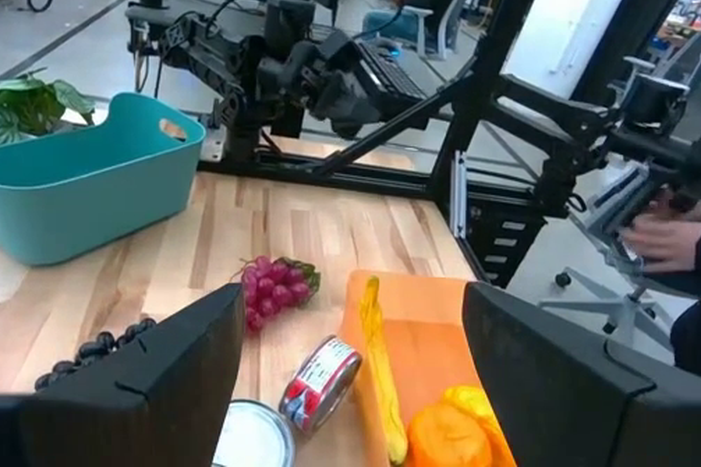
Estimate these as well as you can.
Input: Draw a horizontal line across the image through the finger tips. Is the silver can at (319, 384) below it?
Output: Yes.
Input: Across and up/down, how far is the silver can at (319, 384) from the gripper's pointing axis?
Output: Left: 0.8 centimetres / down: 20.2 centimetres.
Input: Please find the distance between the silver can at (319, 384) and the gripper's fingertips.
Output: 29.2 centimetres.
